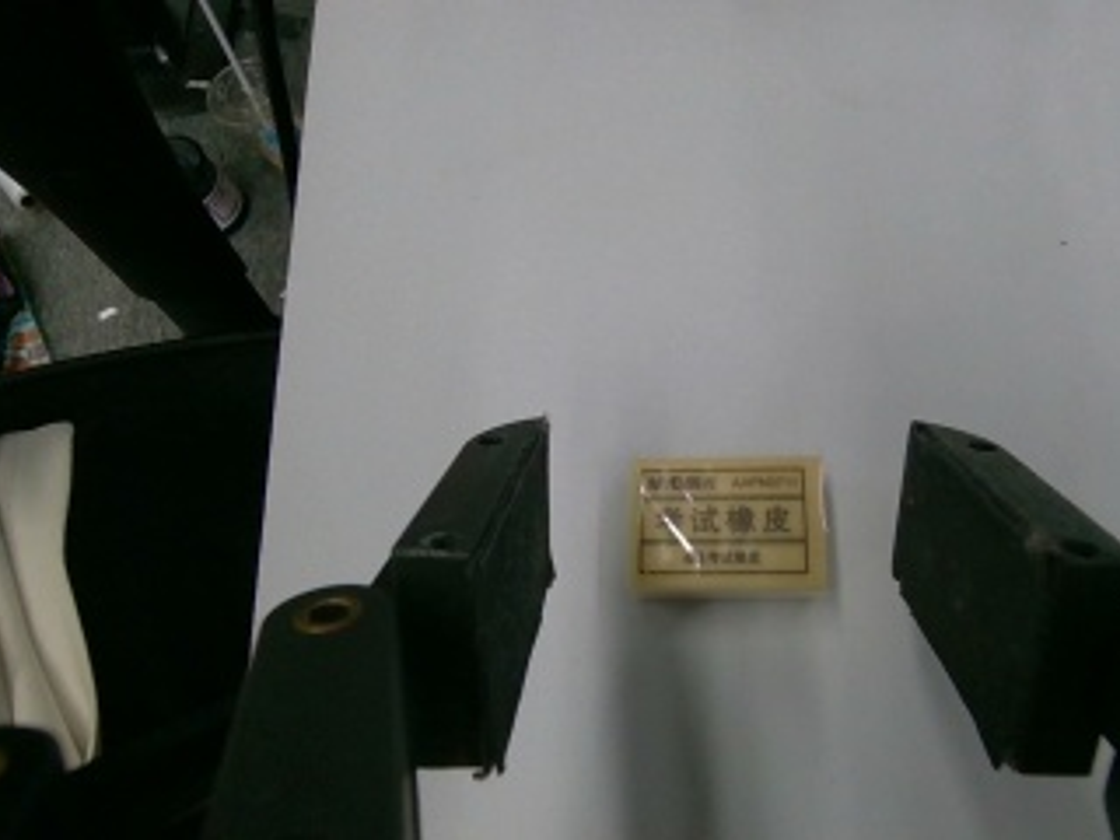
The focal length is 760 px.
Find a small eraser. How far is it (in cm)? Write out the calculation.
Pixel: (729, 512)
Edge pixels: (630, 529), (823, 525)
Size in pixels = √((823 − 630)² + (529 − 525)²) = 193 px
Actual size ≈ 3.2 cm
Depth = focal length × actual size / size in pixels = 760 × 3.2 / 193 = 12.6 cm
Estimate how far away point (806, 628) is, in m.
0.132
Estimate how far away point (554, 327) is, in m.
0.155
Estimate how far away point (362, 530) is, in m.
0.146
